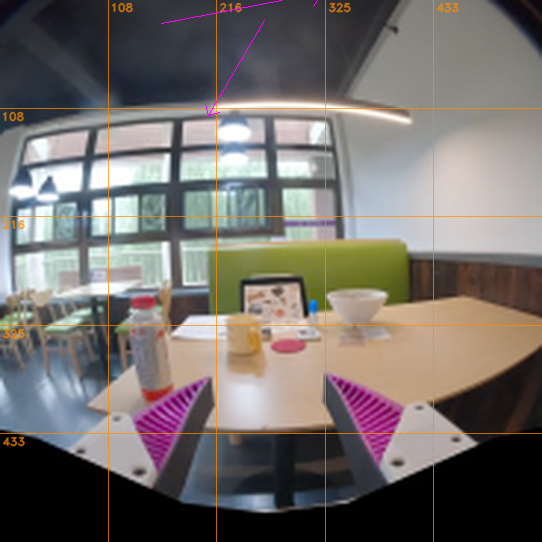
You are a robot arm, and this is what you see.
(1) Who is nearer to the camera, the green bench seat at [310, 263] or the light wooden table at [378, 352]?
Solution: The light wooden table.
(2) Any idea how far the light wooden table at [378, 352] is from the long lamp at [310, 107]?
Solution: 4 ft.
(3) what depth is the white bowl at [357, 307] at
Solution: 2 ft.
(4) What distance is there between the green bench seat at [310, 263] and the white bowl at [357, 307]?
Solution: 3 ft.
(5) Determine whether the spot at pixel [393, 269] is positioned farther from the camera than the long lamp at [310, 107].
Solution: Yes.
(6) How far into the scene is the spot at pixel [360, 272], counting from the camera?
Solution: 5 ft.
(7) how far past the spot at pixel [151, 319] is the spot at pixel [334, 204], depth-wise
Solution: 10 ft.
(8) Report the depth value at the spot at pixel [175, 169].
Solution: 10 ft.
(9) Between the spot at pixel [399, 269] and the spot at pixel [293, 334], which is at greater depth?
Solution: The spot at pixel [399, 269].
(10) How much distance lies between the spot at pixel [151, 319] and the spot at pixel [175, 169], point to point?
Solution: 11 ft.
